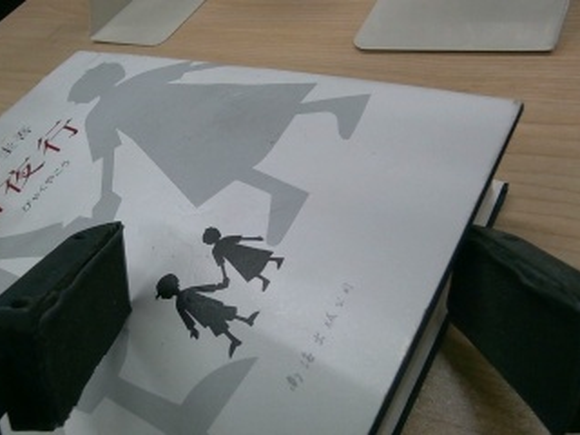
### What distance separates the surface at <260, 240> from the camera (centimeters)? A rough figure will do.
I'd estimate 9 cm.

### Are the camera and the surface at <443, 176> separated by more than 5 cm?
yes

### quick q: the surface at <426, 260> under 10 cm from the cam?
yes

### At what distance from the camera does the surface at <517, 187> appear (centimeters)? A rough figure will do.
I'd estimate 13 cm.

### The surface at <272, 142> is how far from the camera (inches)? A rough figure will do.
It's roughly 4 in from the lens.

